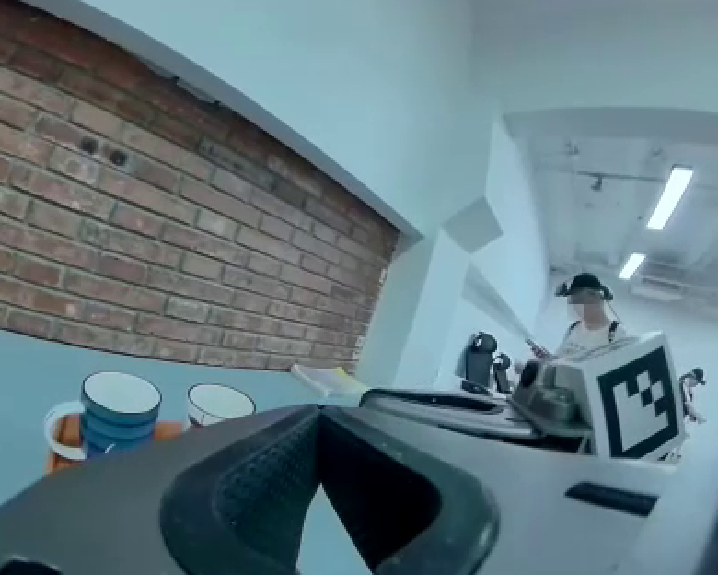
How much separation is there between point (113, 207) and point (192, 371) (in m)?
0.439

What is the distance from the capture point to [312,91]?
1.996 ft

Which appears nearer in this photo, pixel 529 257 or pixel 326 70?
pixel 326 70

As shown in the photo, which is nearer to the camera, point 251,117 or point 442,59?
point 251,117

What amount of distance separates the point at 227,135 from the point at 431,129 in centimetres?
81.5

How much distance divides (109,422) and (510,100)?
64.75 inches

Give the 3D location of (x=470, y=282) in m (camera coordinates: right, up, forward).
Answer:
(0.780, 0.029, 1.927)

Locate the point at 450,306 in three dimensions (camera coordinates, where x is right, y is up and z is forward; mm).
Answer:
(438, -93, 1334)

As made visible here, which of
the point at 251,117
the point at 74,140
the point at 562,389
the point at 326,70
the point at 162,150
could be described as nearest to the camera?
the point at 562,389

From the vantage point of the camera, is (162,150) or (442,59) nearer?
(162,150)

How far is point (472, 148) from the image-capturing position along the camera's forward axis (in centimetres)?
110.6

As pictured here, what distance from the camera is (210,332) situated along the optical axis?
26.67 inches

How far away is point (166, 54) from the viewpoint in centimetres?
36.4

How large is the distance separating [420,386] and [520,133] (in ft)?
4.330

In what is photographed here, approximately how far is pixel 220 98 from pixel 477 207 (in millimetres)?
989

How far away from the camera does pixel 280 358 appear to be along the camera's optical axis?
87.8cm

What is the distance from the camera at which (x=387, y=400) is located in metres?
0.173

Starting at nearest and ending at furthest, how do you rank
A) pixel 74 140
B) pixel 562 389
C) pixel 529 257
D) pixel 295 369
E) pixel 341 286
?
pixel 562 389 < pixel 74 140 < pixel 295 369 < pixel 341 286 < pixel 529 257

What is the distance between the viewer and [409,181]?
3.250 feet

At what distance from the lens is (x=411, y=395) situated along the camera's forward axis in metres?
0.192

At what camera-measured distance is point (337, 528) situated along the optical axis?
32.4 cm

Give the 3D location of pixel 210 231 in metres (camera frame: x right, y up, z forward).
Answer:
(-0.369, 0.141, 0.626)

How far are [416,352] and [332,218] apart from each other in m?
0.664
